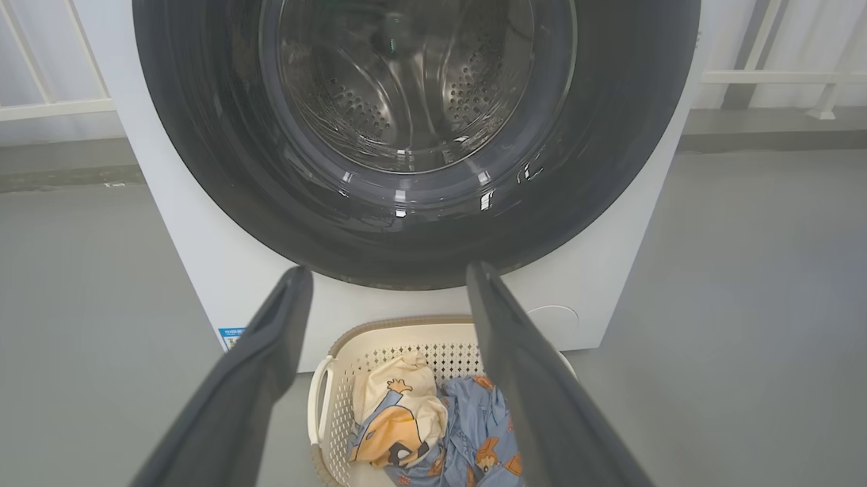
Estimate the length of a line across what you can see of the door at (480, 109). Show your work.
True span ≈ 46.0 cm
Endpoints: (156, 109), (672, 109)
Span in pixels = 672 - 156 = 516 px
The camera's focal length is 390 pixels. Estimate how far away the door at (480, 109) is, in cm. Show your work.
Depth = focal length × true span / span in pixels = 390 × 46.0 / 516 = 34.8 cm
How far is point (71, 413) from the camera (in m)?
0.56
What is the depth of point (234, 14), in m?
0.32
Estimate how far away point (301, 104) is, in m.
0.40
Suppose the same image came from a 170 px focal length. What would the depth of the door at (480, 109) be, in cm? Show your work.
Depth = focal length × true span / span in pixels = 170 × 46.0 / 516 = 15.2 cm
